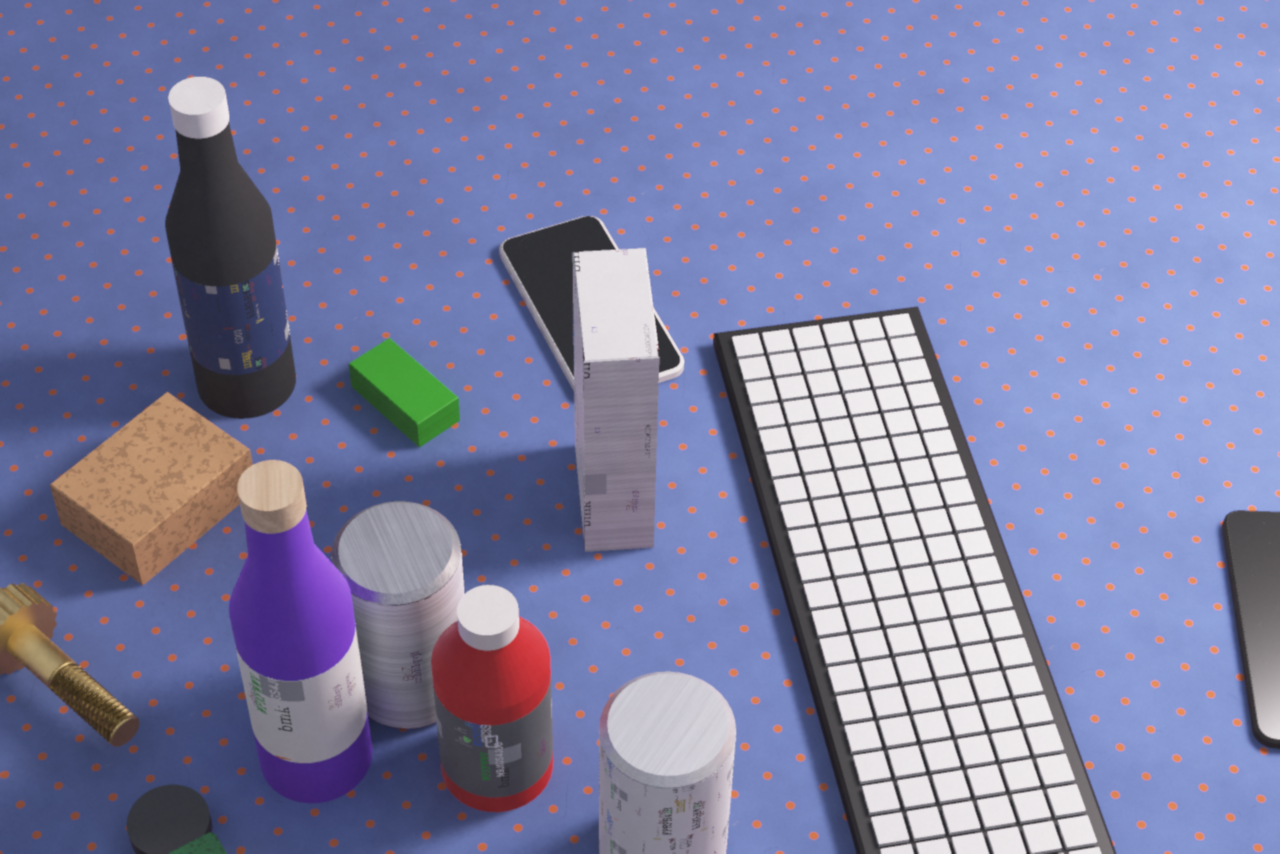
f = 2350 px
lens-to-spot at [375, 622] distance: 3.9 feet
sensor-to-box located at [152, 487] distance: 4.3 feet
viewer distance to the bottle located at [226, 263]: 4.3 feet
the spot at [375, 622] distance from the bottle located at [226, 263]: 0.8 feet
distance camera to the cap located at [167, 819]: 4.0 feet
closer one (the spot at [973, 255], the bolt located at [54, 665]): The bolt located at [54, 665]
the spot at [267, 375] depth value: 4.6 feet
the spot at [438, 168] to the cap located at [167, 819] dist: 1.7 feet
